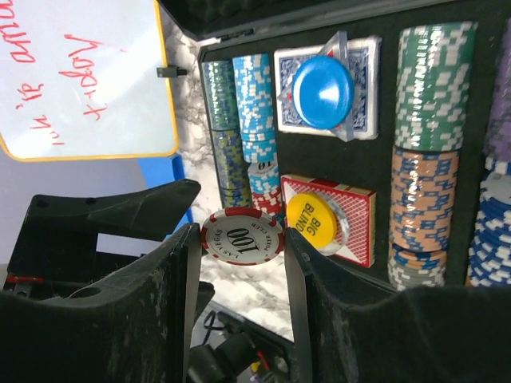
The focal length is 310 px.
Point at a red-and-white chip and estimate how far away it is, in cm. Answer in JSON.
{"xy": [240, 235], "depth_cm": 14.4}
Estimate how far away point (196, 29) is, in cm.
32.0
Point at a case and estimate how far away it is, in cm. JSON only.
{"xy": [251, 27], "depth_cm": 27.1}
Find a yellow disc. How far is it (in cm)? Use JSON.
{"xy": [309, 215], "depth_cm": 26.3}
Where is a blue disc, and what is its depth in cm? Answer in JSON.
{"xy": [323, 88], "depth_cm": 21.3}
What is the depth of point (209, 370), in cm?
50.5
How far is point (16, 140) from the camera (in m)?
0.488
